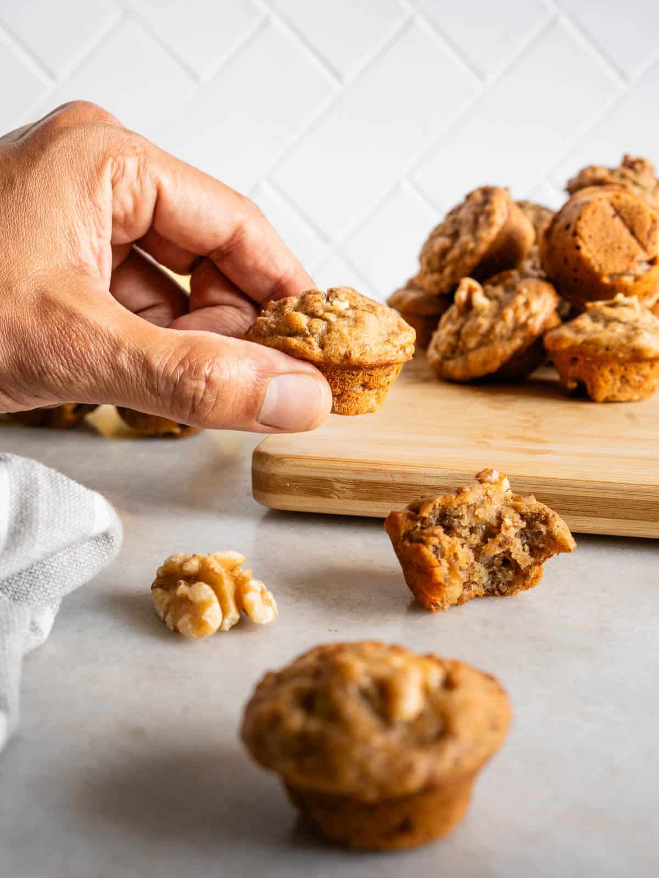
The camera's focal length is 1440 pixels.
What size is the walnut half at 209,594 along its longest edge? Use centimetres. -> 2.8 cm
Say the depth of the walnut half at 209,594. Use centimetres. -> 32.1 cm
